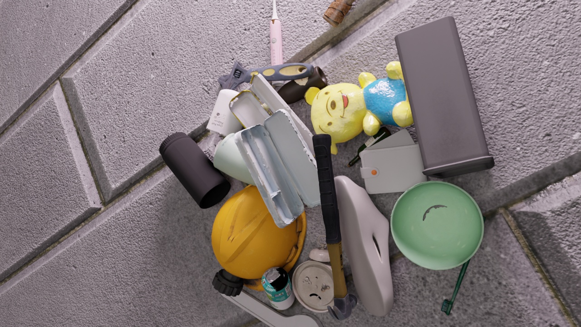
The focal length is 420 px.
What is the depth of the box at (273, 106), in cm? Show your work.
Edge pixels: (251, 82), (313, 153)
Actual span across the line of sight ≈ 19.7 cm
Span in the image = √((313 - 251)² + (153 - 82)²) = 94 px
Depth = focal length × actual span / span in the image = 420 × 19.7 / 94 = 88.0 cm
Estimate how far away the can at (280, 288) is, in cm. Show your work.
Edge pixels: (269, 268), (288, 308)
Actual span across the line of sight ≈ 9.0 cm
Span in the image = √((288 - 269)² + (308 - 268)²) = 44 px
Depth = focal length × actual span / span in the image = 420 × 9.0 / 44 = 85.9 cm
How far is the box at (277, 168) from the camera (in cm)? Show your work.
Edge pixels: (247, 127), (296, 218)
Actual span across the line of sight ≈ 19.8 cm
Span in the image = √((296 - 247)² + (218 - 127)²) = 103 px
Depth = focal length × actual span / span in the image = 420 × 19.8 / 103 = 80.7 cm
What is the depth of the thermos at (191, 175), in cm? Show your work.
Edge pixels: (168, 136), (220, 201)
Actual span across the line of sight ≈ 19.7 cm
Span in the image = √((220 - 168)² + (201 - 136)²) = 83 px
Depth = focal length × actual span / span in the image = 420 × 19.7 / 83 = 99.7 cm
